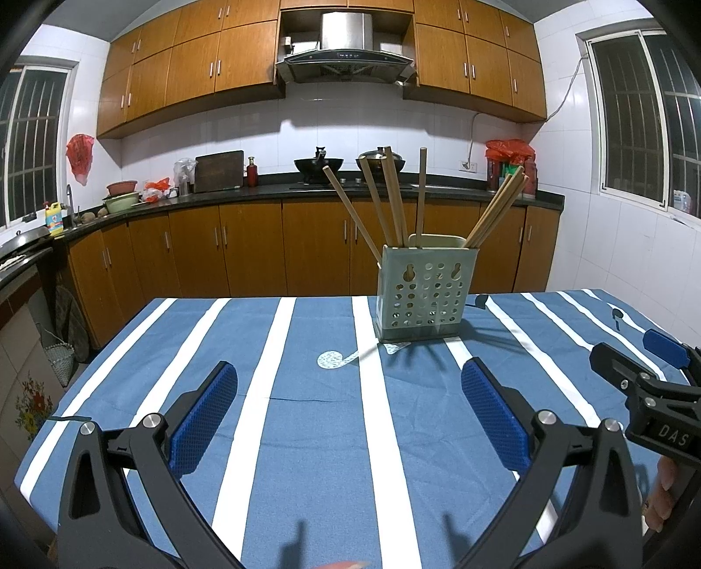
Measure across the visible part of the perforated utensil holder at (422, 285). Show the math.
Real size ≈ 15.5 cm
Opposite edges: (421, 339), (430, 235)
Size in pixels = √((430 − 421)² + (339 − 235)²) = 104 px
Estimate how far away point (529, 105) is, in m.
1.370
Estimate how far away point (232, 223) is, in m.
1.429
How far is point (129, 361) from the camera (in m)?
0.294
